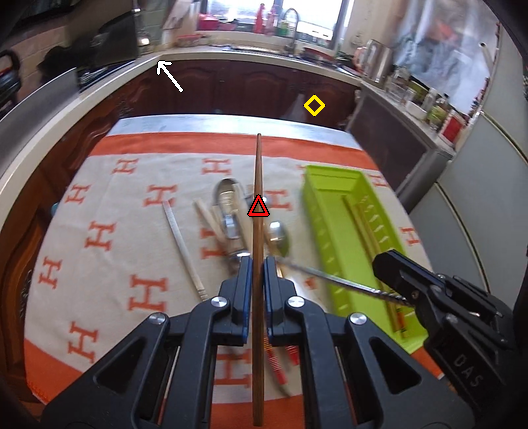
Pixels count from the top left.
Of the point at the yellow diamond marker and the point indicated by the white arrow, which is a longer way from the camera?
The point at the yellow diamond marker.
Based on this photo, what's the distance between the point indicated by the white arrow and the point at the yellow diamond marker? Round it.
33 inches.
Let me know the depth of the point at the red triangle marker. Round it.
6 inches.
